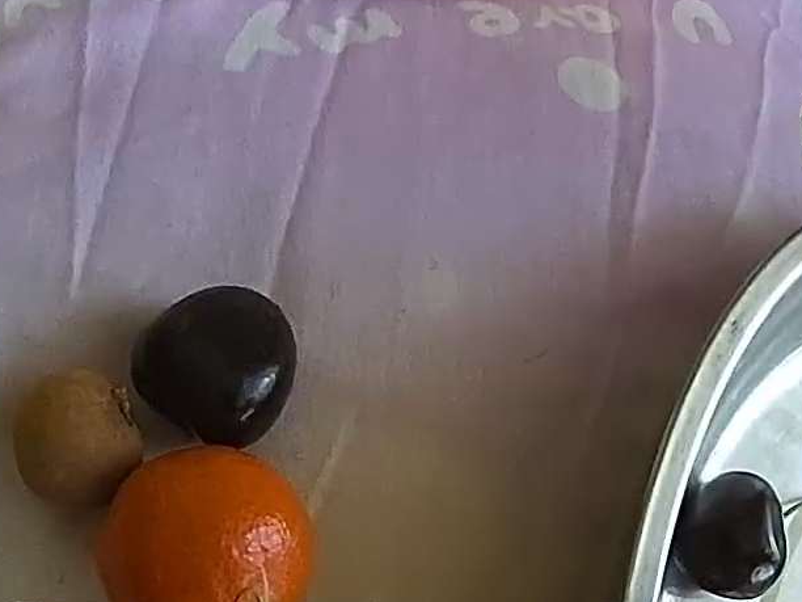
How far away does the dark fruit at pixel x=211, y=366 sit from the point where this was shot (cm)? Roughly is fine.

I'd estimate 14 cm.

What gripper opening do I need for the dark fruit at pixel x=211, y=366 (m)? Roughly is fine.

I'd say 0.03 m.

